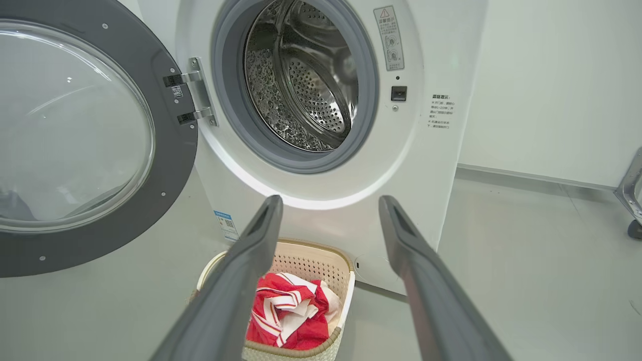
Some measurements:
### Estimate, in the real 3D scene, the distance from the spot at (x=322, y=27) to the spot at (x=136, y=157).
61.2 centimetres

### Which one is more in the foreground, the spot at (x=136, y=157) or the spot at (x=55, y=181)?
the spot at (x=55, y=181)

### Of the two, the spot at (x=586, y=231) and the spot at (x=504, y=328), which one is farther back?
the spot at (x=586, y=231)

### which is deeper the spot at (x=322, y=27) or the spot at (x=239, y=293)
the spot at (x=322, y=27)

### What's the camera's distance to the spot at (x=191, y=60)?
47.3 centimetres

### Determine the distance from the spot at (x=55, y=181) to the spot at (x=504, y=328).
83.4 centimetres

